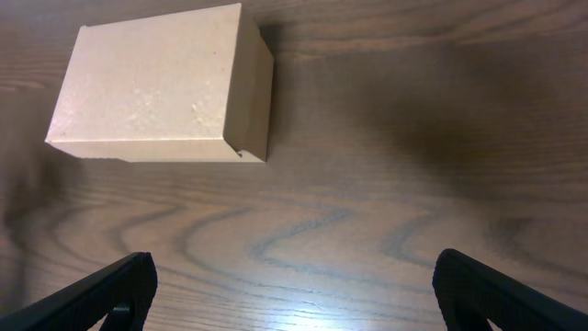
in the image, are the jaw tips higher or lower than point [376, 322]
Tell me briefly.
In the image, the jaw tips appear higher than point [376, 322].
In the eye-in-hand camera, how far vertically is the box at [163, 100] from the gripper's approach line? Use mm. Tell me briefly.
A correction of 13 mm up.
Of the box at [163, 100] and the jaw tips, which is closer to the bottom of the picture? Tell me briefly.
The jaw tips are nearer the bottom of the picture than the box at [163, 100].
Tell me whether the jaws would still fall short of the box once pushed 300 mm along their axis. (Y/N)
N
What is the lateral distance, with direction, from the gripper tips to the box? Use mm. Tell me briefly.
About 115 mm left.
